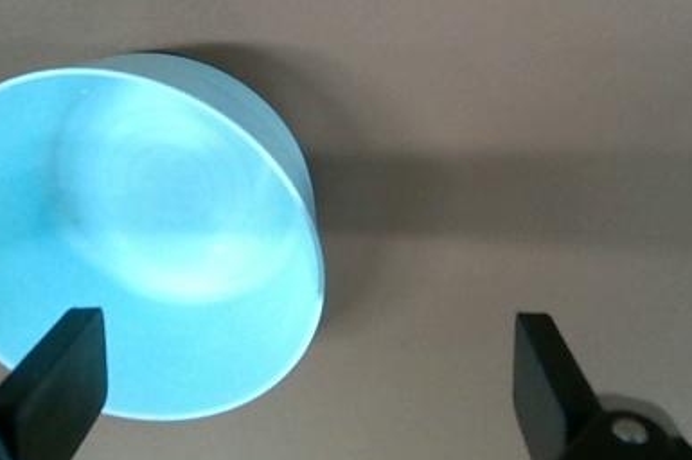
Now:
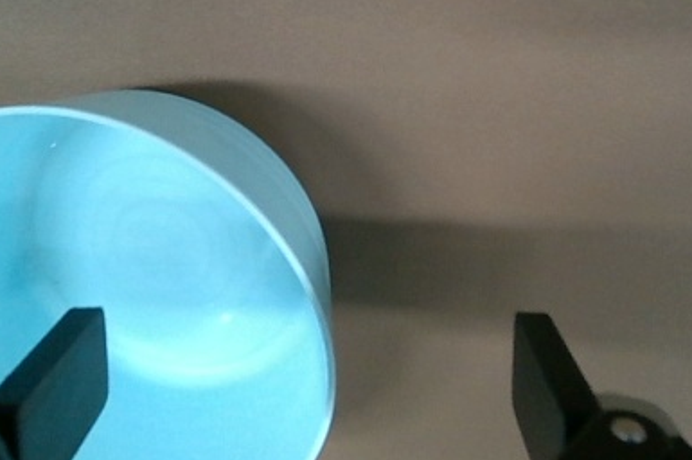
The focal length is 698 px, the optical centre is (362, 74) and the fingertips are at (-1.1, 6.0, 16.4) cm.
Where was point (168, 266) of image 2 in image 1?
[175, 201]
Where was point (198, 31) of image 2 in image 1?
out of view
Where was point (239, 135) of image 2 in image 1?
[240, 87]
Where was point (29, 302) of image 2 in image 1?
[55, 238]
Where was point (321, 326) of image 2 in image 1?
[312, 246]
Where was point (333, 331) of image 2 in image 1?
[323, 250]
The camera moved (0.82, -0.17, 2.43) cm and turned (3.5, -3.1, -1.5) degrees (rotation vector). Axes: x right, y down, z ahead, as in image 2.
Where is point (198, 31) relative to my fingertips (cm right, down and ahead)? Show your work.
Match in image 1: out of view, so can't triangulate
Depth ≈ 17.9 cm
Right of the camera = (x - centre x) * depth / focal length = (198 - 362) * 17.9 / 698 = -4.2 cm
Down from the camera = (y - centre y) * depth / focal length = (31 - 74) * 17.9 / 698 = -1.1 cm
Offset = (right, down, depth) - fingertips = (-4.2, -1.1, 17.9) - (-1.1, 6.0, 16.4) = (-3.1, -7.1, 1.5) cm
Between the fingers? no
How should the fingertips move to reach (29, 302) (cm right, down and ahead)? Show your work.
Match in image 1: (55, 238)
Lens distortion: small
Corrected for the turn = (55, 238) rotated by (-3.5, 3.1, 1.5) degrees = (90, 272)
Parallax in x = 90 - 29 = 61 px
Pixels from centre = 90 - 362 = -272 px
Depth = (focal length * move right - pixels from centre * move ahead) / parallax = (698 * 0.82 - (-272) * 2.43) / 61 = (572.36 - (-660.96)) / 61 = 1233.32 / 61 = 20.2 cm
Right of the camera = (x - centre x) * depth / focal length = (29 - 362) * 20.2 / 698 = -9.6 cm
Down from the camera = (y - centre y) * depth / focal length = (302 - 74) * 20.2 / 698 = 6.6 cm
Offset = (right, down, depth) - fingertips = (-9.6, 6.6, 20.2) - (-1.1, 6.0, 16.4) = (-8.5, 0.6, 3.8) cm
Between the fingers? no
